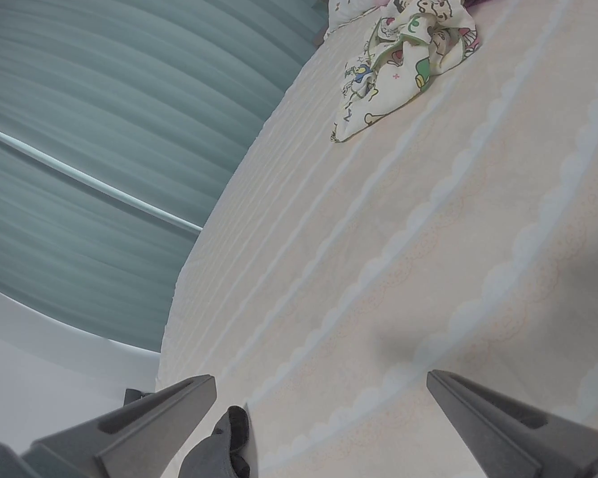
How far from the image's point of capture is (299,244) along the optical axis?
30.0 centimetres

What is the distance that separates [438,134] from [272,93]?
141.7 cm

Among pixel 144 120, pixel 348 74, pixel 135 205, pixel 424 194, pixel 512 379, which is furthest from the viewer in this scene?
pixel 135 205

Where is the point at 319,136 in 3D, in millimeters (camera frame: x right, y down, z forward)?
(36, -190, 414)

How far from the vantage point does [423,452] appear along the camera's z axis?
3.46 inches

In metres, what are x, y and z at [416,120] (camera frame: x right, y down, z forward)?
(0.121, -0.127, 0.215)

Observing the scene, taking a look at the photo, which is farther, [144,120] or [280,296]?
[144,120]

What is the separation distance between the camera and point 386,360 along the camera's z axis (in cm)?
13.9

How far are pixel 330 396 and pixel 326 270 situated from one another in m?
0.12

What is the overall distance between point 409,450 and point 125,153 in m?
1.76

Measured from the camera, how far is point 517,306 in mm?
89

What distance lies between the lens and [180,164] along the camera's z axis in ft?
4.54

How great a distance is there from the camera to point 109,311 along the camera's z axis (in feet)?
5.60

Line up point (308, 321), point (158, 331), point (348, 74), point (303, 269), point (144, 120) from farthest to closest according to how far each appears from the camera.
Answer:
point (158, 331) > point (144, 120) > point (348, 74) > point (303, 269) > point (308, 321)

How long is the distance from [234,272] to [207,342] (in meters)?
0.16

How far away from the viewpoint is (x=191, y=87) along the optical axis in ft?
3.88

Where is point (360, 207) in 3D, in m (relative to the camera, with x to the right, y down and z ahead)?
(0.062, -0.033, 0.231)

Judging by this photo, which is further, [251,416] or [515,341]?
[251,416]

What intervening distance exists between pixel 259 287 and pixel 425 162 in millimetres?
275

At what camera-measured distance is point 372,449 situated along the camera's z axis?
111 millimetres

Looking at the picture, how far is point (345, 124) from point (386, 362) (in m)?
0.29

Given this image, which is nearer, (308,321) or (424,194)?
(424,194)

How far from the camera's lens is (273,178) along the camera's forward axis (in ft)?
1.74
